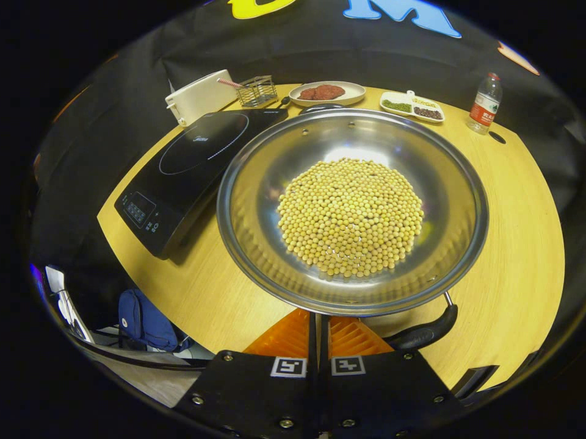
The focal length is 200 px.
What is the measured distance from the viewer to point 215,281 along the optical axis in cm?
22.4

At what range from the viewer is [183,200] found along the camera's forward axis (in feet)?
0.804

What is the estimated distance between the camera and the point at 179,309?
21.1 cm

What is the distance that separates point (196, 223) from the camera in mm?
279

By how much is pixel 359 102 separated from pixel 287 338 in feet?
1.795

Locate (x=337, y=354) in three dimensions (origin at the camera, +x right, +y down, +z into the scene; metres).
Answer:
(0.020, 0.076, 0.074)

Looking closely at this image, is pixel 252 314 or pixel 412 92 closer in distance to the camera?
pixel 252 314

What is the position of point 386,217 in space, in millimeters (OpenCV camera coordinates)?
(97, -2, 188)

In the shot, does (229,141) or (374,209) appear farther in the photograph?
(229,141)

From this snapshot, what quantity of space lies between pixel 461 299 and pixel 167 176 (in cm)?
48.0

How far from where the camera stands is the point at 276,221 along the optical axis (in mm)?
212

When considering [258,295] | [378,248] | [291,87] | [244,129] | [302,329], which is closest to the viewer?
[302,329]

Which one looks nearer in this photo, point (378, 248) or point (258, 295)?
point (378, 248)

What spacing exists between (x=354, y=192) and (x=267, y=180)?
0.102 meters

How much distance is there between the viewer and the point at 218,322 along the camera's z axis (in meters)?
0.194

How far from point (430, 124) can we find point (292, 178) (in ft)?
1.184

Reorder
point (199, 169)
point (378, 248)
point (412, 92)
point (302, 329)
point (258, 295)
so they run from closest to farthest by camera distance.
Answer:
point (302, 329) → point (378, 248) → point (258, 295) → point (199, 169) → point (412, 92)

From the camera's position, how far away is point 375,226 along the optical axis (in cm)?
18.7

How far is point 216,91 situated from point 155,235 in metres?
0.550

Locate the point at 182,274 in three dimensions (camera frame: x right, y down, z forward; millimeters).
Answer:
(-160, 87, 239)

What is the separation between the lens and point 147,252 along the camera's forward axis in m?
0.274

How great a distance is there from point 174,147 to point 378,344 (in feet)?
1.599

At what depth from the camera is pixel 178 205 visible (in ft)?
0.791
